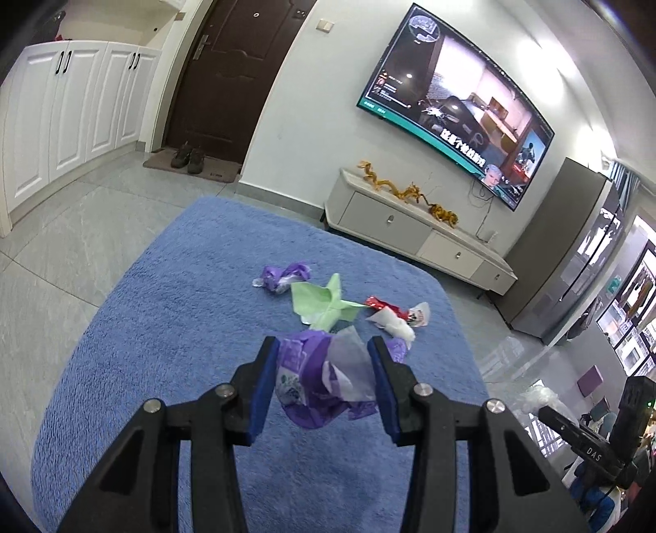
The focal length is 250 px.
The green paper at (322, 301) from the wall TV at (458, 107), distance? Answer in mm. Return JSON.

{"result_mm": 1648}

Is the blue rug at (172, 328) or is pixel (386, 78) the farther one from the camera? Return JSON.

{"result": "pixel (386, 78)"}

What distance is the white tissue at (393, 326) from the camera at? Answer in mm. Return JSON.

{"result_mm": 355}

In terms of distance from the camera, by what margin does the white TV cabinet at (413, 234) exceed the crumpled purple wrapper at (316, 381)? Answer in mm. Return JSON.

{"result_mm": 1425}

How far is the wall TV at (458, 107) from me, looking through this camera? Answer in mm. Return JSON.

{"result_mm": 1169}

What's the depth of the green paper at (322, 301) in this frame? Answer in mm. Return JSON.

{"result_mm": 316}

